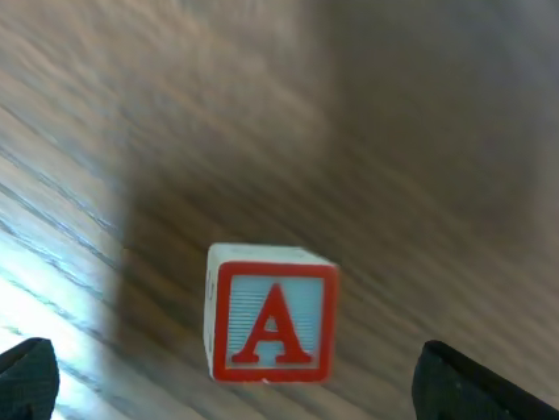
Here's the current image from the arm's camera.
<question>Compared with the cube at [271, 331], is the surface at [297, 149] farther from the camera? Return a boolean.</question>
<answer>True</answer>
<question>Find the distance between the surface at [397, 365] and the surface at [17, 159].</question>
<answer>It comes to 13.5 centimetres.</answer>
<question>In this picture, how far from the camera is the surface at [162, 242]?</question>
<answer>It's roughly 12.4 centimetres from the lens.</answer>
